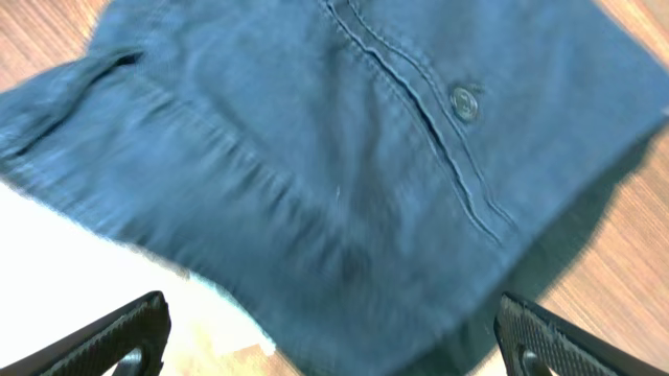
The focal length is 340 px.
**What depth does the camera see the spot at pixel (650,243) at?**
Somewhere near 0.280 m.

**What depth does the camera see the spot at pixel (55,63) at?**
Somewhere near 0.248 m.

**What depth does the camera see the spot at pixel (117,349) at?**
Somewhere near 0.074 m.

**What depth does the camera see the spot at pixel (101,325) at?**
Somewhere near 0.071 m.

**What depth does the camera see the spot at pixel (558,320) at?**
Somewhere near 0.074 m.

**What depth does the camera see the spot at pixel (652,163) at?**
Somewhere near 0.286 m.

